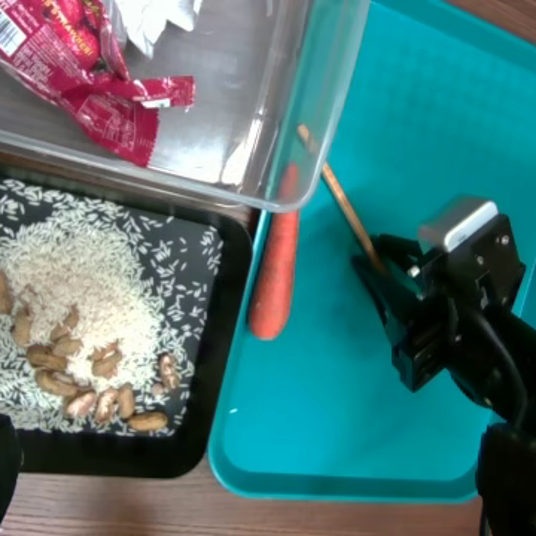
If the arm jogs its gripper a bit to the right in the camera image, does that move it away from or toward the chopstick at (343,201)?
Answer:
Toward.
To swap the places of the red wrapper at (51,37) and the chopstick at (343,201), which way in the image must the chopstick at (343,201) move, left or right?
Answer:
Left.
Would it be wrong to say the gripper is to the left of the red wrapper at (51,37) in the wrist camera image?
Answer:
Yes.
